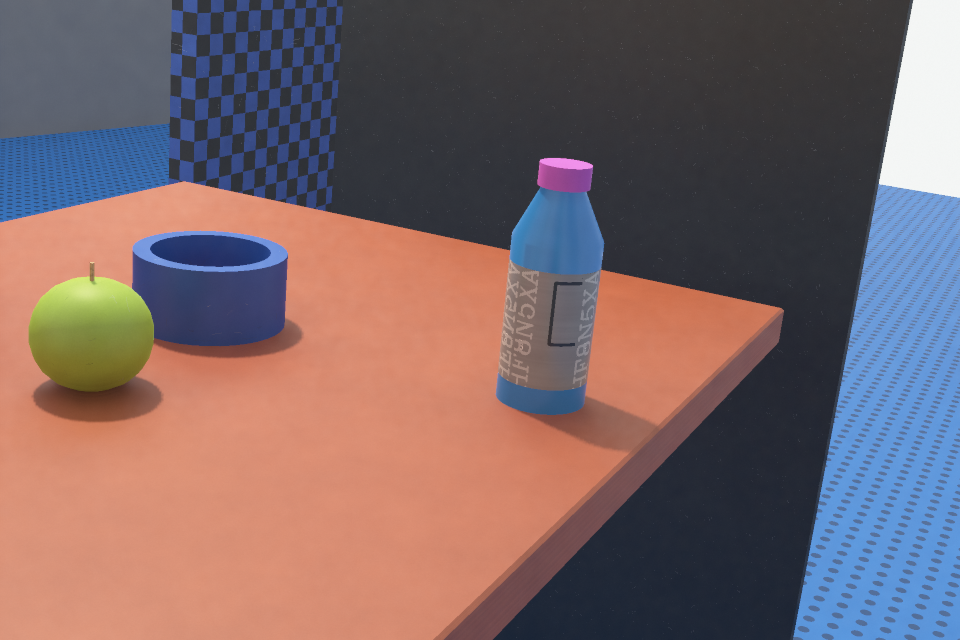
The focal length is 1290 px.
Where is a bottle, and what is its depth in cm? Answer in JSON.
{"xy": [551, 294], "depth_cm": 72.0}
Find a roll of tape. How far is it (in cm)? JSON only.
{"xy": [211, 292], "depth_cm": 78.9}
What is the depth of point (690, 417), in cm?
80.0
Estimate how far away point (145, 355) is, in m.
0.708
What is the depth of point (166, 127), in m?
4.870
